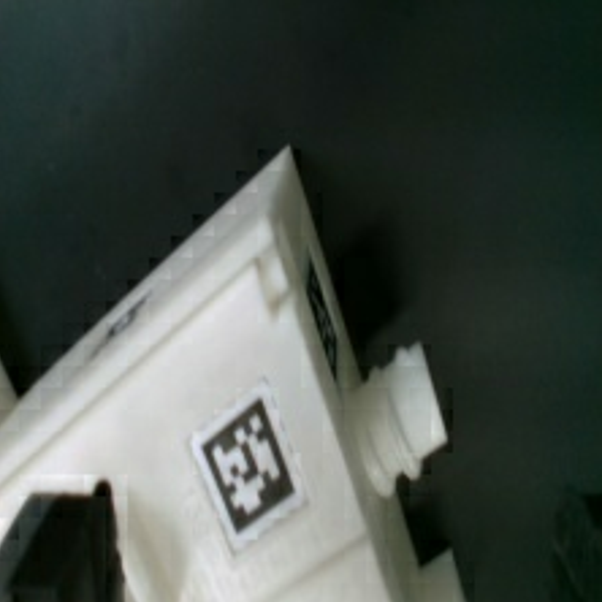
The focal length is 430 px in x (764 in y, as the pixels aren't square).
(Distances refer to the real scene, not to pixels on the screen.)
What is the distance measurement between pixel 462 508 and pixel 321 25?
0.13 meters

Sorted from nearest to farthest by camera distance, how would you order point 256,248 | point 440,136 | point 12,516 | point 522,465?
point 256,248
point 12,516
point 440,136
point 522,465

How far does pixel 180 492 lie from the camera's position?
12.6cm

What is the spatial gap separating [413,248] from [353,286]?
2.4 cm

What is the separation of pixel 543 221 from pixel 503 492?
6.8cm

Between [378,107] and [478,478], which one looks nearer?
[378,107]

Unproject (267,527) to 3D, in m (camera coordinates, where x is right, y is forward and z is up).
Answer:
(-0.010, 0.127, -0.038)

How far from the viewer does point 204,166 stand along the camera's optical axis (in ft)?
0.54

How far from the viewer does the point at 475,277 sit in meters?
0.17

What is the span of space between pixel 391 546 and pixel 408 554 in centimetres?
3.4

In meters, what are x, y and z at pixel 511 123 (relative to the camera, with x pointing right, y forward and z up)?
(0.075, 0.153, 0.036)

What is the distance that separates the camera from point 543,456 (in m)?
0.18

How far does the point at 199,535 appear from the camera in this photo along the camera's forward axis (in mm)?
129

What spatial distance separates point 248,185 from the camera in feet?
0.53

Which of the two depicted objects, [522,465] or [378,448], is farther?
[522,465]

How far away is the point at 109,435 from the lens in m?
0.12

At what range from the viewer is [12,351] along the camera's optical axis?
0.19 metres

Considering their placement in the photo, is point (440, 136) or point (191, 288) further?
point (440, 136)

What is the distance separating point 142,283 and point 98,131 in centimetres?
3.6

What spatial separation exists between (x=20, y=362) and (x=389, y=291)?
158 millimetres

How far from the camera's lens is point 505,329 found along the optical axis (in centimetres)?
16.9

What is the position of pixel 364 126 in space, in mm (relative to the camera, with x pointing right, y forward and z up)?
(23, 157, 36)

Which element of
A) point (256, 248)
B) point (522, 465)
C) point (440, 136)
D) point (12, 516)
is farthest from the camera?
point (522, 465)
